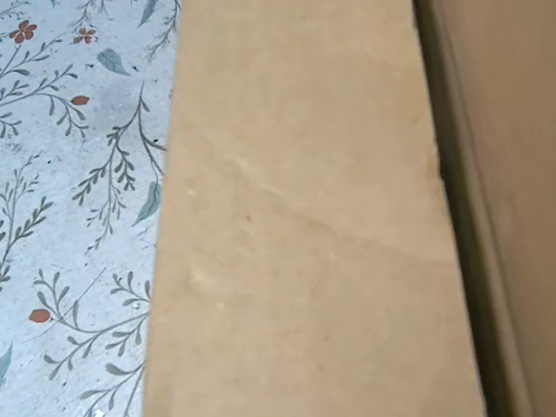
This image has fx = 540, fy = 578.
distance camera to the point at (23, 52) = 0.387 m
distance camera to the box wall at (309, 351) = 0.074 m
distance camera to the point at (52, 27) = 0.395 m
